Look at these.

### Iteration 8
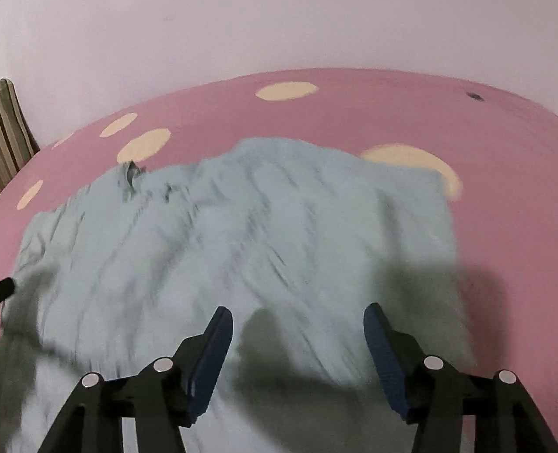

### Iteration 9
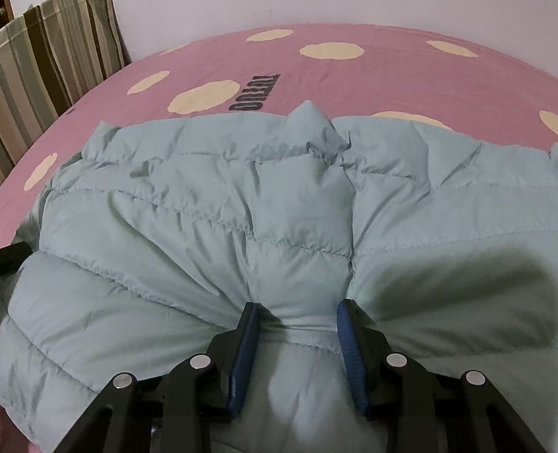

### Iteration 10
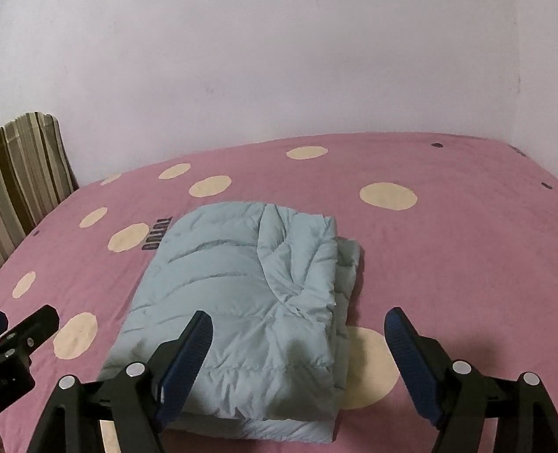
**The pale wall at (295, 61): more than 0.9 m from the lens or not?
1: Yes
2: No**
2

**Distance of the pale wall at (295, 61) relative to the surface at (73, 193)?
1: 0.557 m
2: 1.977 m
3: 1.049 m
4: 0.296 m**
3

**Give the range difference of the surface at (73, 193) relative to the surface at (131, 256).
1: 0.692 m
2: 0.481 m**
2

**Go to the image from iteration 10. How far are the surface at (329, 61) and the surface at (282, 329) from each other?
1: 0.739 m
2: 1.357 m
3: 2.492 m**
1

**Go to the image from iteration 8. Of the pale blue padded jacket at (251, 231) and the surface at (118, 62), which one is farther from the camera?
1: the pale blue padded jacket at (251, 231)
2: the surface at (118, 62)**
2

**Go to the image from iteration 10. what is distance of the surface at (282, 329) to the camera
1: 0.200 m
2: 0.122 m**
1

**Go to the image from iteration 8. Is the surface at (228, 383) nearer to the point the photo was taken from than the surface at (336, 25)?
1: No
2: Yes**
2

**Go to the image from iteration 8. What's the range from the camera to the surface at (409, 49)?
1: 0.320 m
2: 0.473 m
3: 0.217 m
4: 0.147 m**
2

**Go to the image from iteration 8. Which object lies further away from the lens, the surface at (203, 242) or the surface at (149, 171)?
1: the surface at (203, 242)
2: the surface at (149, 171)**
2

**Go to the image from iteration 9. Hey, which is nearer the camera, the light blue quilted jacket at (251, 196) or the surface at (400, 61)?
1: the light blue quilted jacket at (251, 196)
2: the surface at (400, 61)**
1

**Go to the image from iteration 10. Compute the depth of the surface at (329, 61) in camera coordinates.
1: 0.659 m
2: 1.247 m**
1

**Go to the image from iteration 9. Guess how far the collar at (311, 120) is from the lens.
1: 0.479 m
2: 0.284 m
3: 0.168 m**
3

